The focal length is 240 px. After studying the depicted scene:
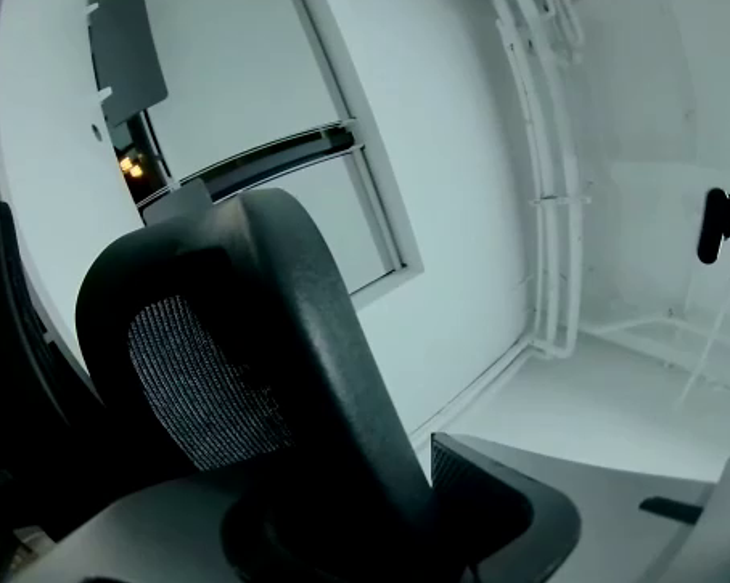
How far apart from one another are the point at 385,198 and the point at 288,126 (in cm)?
57.7

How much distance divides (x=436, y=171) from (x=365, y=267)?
0.644 m

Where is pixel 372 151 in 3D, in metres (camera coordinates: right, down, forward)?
(0.022, -0.690, 1.129)

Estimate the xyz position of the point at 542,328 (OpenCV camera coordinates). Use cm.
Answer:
(156.0, 30.4, 178.9)

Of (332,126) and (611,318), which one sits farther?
(611,318)

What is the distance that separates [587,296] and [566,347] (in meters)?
0.749

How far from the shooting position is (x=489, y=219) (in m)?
1.433

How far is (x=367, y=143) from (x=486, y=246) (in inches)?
37.66

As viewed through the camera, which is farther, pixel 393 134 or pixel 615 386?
pixel 615 386

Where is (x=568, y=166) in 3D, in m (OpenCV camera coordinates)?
(1.181, -0.794, 1.091)

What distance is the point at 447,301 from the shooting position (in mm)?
1396

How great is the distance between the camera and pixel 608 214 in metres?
1.420

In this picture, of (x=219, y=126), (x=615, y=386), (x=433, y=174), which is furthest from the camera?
(x=615, y=386)

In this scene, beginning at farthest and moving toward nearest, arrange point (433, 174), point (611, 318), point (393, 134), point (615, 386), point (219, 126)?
point (611, 318), point (615, 386), point (433, 174), point (393, 134), point (219, 126)

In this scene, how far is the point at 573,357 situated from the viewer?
177.0 cm

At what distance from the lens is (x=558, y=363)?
1.788 meters

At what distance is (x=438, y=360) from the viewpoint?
1.465 metres

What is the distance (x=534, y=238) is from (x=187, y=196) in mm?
2186

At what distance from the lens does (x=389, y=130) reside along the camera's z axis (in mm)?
1046

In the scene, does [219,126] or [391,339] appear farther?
[391,339]

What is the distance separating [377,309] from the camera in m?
1.189

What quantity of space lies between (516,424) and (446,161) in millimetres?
1938

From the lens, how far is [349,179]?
3.951 feet
